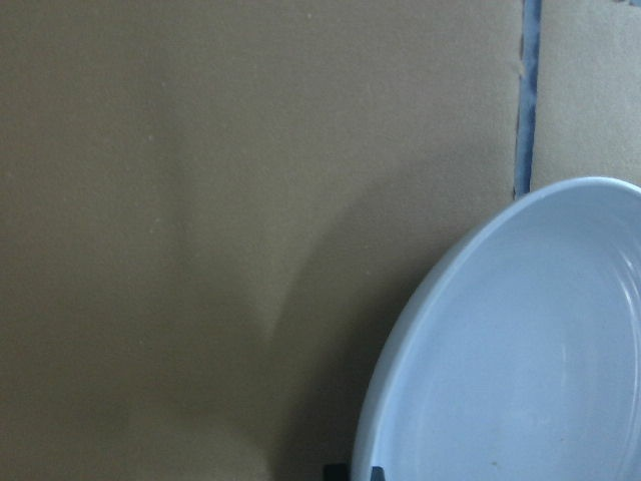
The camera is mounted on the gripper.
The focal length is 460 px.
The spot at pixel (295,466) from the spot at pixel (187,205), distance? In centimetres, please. 9.5
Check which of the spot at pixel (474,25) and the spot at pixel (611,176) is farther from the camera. spot at pixel (611,176)
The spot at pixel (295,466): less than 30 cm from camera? Yes
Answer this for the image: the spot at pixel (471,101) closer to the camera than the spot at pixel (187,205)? No
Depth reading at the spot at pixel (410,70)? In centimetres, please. 16.3
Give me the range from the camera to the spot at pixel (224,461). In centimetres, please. 14.8
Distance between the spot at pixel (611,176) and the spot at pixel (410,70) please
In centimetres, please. 11.6
